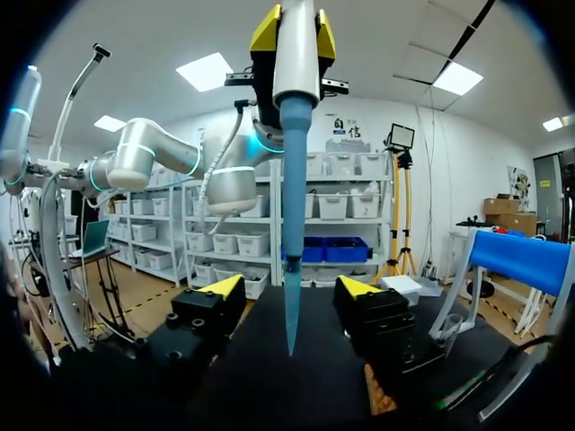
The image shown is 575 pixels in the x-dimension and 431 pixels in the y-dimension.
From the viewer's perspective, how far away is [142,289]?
1.758 meters

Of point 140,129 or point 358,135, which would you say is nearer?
point 140,129

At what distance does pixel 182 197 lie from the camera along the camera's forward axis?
2.042 meters

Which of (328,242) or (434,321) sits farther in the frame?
(328,242)

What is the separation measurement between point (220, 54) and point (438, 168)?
3.103 m

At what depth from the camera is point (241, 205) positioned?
331 mm

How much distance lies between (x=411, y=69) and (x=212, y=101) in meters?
2.767

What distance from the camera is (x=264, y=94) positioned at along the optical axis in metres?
0.181

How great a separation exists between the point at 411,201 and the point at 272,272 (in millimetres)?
1958

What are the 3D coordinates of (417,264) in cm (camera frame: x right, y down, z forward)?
(173.6, 75.5, 212.4)

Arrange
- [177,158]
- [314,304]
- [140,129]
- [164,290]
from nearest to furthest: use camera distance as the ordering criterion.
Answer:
[140,129], [177,158], [314,304], [164,290]

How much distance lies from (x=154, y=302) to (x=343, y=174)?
8.277 feet

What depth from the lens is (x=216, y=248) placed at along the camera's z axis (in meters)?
2.027

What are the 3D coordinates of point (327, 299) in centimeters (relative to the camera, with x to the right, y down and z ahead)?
(12.3, 30.6, 58.9)

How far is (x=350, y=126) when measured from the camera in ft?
7.461

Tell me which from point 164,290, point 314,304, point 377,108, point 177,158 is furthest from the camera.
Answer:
point 377,108

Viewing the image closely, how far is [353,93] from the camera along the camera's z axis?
2180mm

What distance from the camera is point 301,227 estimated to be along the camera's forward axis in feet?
0.291

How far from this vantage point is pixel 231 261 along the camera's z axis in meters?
2.291

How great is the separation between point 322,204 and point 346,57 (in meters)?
1.626

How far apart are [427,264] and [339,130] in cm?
218.5

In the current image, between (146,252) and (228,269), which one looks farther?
(146,252)

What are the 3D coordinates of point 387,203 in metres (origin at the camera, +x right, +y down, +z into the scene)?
(1.143, -0.076, 2.055)
